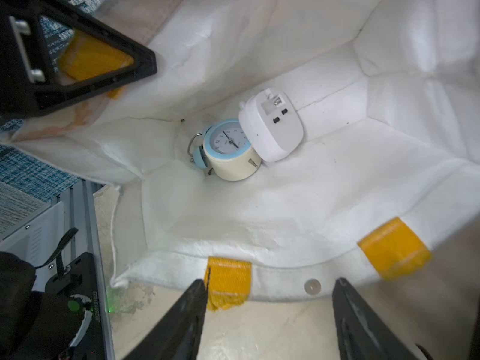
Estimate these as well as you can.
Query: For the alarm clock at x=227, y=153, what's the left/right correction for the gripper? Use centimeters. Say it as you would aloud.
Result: six centimetres left
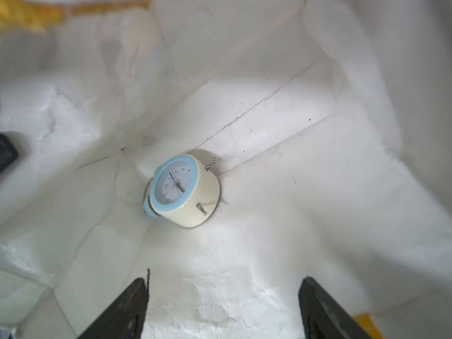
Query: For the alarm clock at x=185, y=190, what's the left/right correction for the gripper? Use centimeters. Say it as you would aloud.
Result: five centimetres left
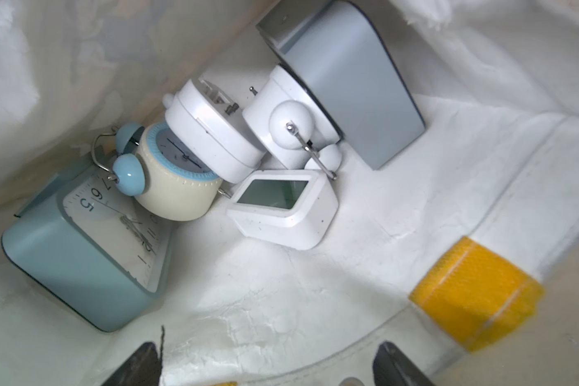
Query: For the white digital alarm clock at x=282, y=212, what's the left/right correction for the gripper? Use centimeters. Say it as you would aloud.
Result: one centimetre right
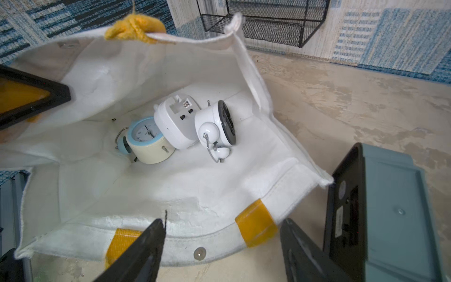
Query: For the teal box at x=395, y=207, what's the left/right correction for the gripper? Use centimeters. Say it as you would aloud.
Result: fourteen centimetres right
